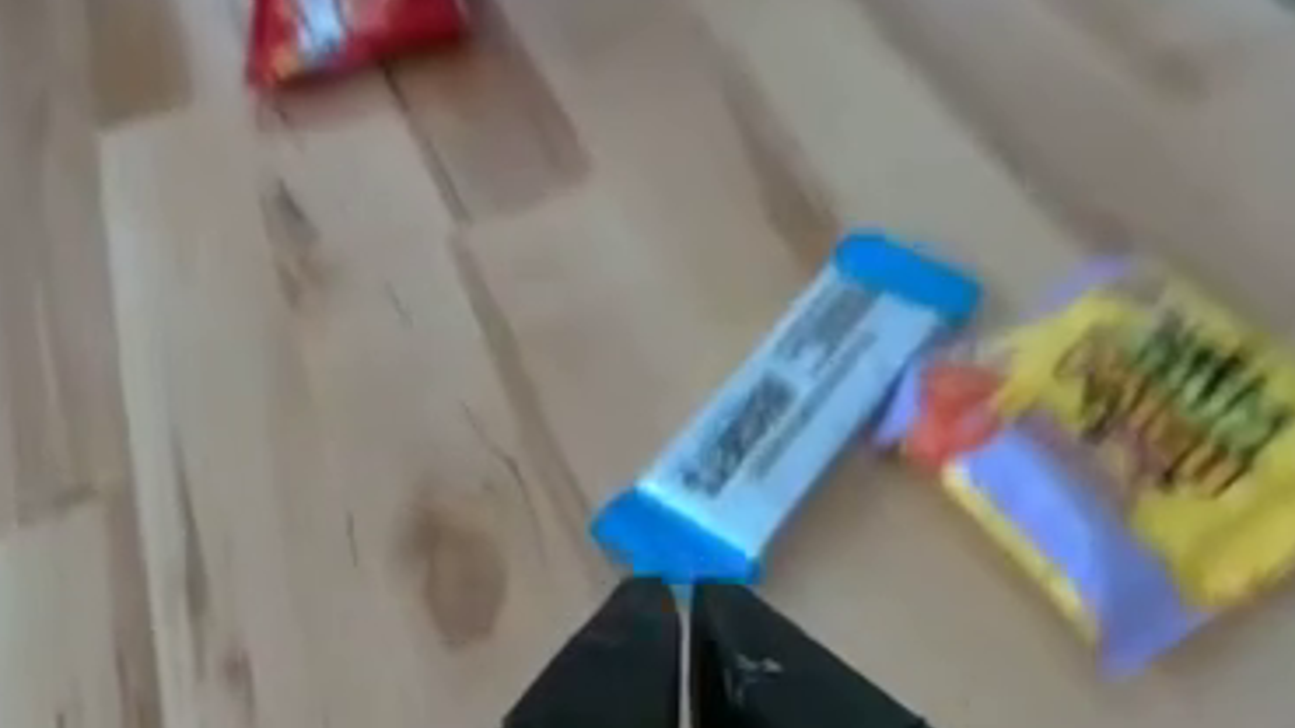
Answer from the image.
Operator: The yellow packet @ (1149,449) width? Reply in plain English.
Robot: A grasp on the yellow packet @ (1149,449) requires a jaw opening of about 2.5in.
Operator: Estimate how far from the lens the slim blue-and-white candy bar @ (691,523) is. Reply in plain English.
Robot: From where the picture was taken, the slim blue-and-white candy bar @ (691,523) is about 8.7in away.
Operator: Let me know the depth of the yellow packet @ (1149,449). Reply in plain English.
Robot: The scene depth at the yellow packet @ (1149,449) is 8.1in.
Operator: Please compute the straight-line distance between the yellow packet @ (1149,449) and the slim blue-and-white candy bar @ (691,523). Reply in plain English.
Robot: The direct distance between the yellow packet @ (1149,449) and the slim blue-and-white candy bar @ (691,523) works out to 3.3in.
